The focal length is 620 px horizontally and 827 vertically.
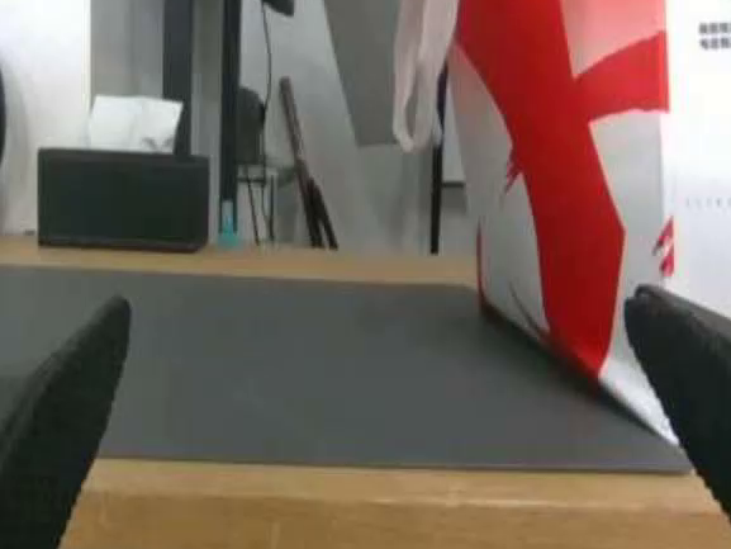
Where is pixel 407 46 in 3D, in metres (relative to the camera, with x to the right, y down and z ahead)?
(0.032, -0.132, 0.476)

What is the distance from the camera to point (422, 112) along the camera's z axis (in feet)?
1.373

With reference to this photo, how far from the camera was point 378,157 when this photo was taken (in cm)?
332.4

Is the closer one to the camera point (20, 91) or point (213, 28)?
point (20, 91)

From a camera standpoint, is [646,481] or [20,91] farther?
[20,91]

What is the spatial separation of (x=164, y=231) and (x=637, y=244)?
2.059ft

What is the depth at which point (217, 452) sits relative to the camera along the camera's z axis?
0.279 meters

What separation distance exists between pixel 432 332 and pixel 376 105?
5.636 ft

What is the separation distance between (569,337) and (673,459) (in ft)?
0.275

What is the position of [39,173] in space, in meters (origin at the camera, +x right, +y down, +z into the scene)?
(-0.425, -0.098, 0.773)

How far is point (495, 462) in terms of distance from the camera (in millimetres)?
288

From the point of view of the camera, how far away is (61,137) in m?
0.895

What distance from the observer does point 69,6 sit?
870 millimetres

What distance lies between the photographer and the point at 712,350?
0.101 meters

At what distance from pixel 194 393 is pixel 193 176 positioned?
0.496 metres

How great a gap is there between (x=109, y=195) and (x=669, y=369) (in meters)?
0.785

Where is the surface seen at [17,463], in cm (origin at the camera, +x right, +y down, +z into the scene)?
(-4.7, 1.9, 8.1)

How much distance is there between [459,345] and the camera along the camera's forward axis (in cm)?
46.1

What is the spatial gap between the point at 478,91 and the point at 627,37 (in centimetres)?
10.4

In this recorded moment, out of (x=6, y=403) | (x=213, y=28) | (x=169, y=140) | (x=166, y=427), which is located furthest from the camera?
(x=213, y=28)

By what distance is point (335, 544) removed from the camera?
0.831 ft

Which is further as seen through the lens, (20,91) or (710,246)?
(20,91)

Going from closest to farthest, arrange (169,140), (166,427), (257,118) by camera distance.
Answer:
(166,427), (169,140), (257,118)
